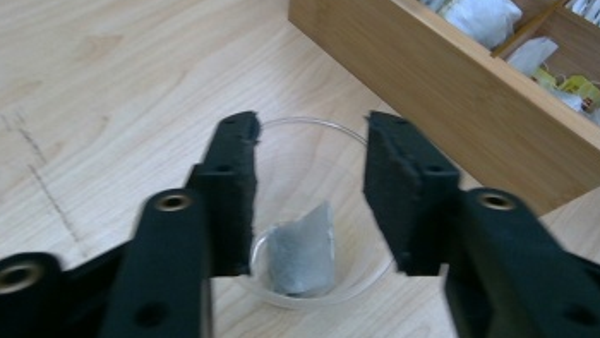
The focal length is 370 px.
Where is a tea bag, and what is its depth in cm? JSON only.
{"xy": [300, 242], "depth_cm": 18.6}
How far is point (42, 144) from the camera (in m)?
0.239
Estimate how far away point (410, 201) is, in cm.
8.2
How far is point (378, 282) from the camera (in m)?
0.208
